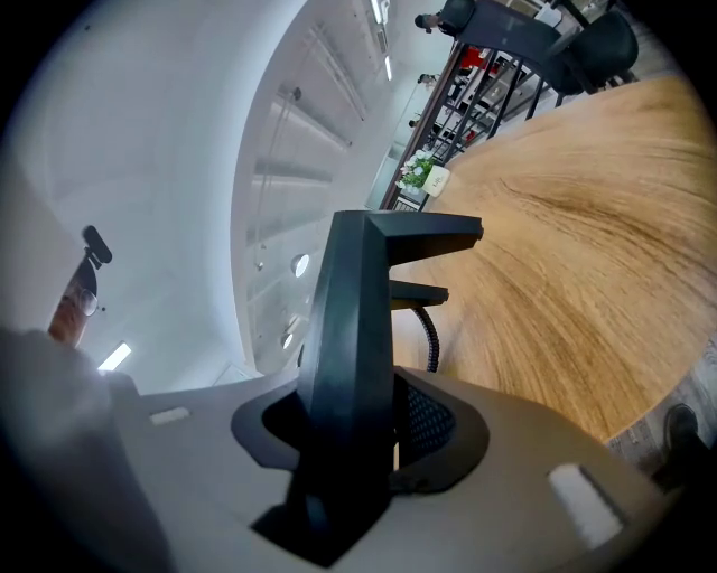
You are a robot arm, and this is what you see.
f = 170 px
> Please identify which of pixel <216, 259> and pixel <455, 372> is nearest the camera.
It looks like pixel <455, 372> is nearer.
> From this vantage point, how far off is pixel <282, 188>?
Its depth is about 323.0cm.
> Distance to pixel <364, 159> exceeds distance to pixel <387, 341> by how much?
by 443.2cm
